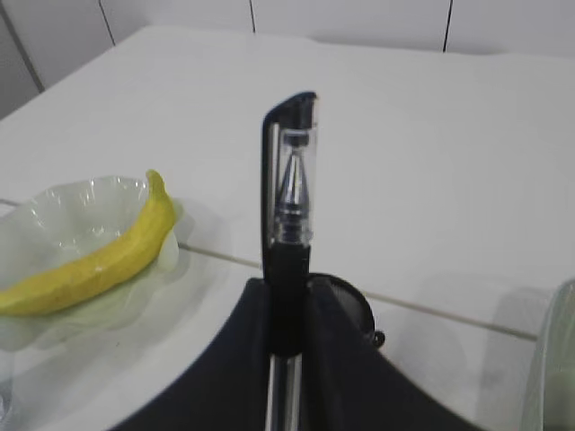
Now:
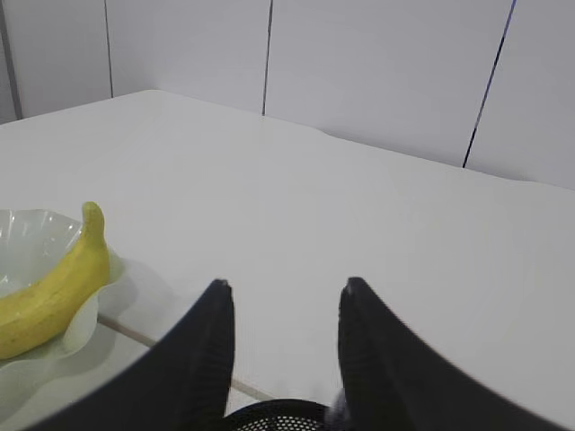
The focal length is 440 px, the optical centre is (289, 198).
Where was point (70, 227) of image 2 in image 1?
[136, 185]
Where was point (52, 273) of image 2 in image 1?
[138, 222]
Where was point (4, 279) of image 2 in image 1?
[101, 230]
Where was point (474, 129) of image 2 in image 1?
[449, 14]
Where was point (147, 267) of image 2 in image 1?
[195, 200]
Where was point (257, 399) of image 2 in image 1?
hidden
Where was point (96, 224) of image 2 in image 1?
[158, 184]
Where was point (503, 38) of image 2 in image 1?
out of view
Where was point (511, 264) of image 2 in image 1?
[477, 142]
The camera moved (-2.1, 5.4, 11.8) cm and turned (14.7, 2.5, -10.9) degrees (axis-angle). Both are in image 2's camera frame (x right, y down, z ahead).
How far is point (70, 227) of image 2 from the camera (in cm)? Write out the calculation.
Same point in image 1: (136, 185)
Lens distortion: small
Corrected for the turn = (136, 185) rotated by (-14.7, -2.5, 10.9) degrees = (106, 268)
Disparity in y = 268 - 227 = 41 px
Pixels from centre = 268 - 198 = 70 px
Depth = (focal length × move down - pixels from centre × move ahead) / disparity = (440 × 5.4 - 70 × 11.8) / 41 = (2376 - 826) / 41 = 1550 / 41 = 37.8 cm
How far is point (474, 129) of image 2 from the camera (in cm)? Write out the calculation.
Same point in image 1: (449, 14)
Lens distortion: small
Corrected for the turn = (449, 14) rotated by (-14.7, -2.5, 10.9) degrees = (438, 166)
Disparity in y = 166 - 129 = 37 px
Pixels from centre = 166 - 198 = -32 px
Depth = (focal length × move down - pixels from centre × move ahead) / disparity = (440 × 5.4 - (-32) × 11.8) / 37 = (2376 - (-377.6)) / 37 = 2753.6 / 37 = 74.4 cm
